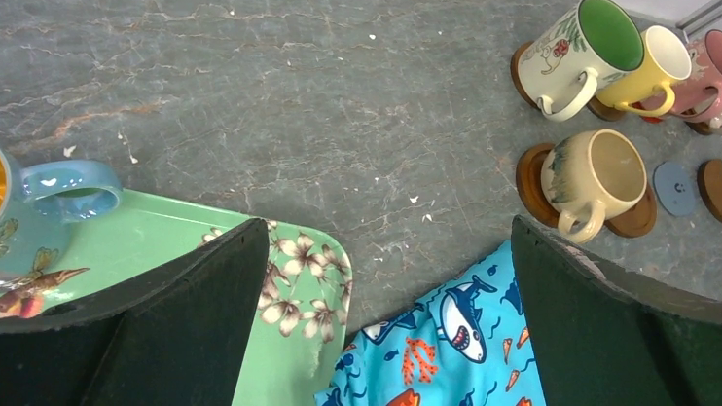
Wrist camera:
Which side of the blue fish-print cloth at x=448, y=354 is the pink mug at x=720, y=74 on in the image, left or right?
right

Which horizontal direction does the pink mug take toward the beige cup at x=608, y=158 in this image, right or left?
left

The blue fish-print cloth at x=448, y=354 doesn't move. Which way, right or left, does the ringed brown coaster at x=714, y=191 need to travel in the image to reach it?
left

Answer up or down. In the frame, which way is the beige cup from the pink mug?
down

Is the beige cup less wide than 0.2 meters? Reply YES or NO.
YES

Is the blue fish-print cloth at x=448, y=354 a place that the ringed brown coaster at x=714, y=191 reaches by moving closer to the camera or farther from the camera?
closer

